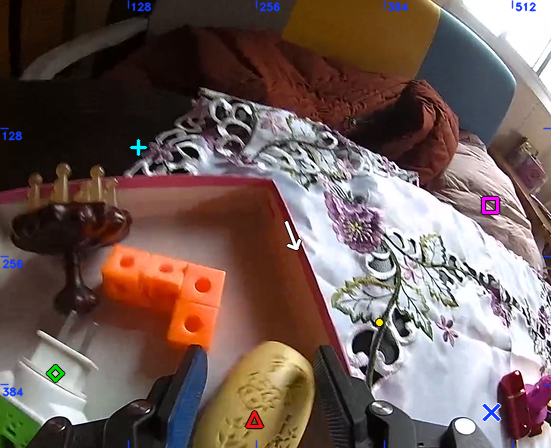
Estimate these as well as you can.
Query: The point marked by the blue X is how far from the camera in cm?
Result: approximately 17 centimeters
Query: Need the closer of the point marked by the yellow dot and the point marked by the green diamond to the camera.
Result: the point marked by the green diamond
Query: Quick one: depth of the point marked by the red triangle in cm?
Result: approximately 7 centimeters
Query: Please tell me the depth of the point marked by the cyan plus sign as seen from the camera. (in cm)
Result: approximately 22 centimeters
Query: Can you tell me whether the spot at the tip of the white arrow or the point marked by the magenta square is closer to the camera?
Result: the spot at the tip of the white arrow
